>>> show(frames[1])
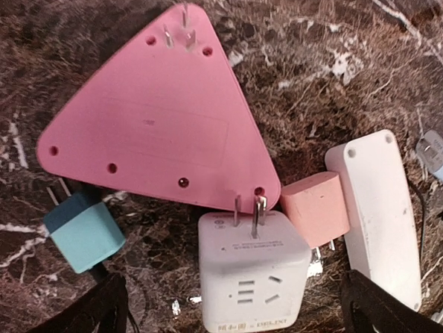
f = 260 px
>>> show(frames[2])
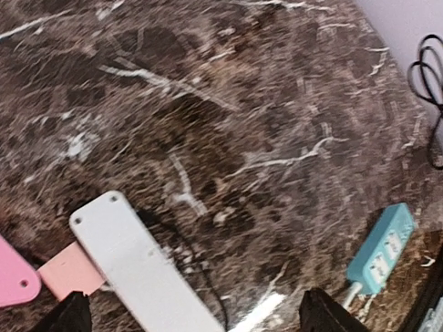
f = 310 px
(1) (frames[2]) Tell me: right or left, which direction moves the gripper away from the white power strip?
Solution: Right
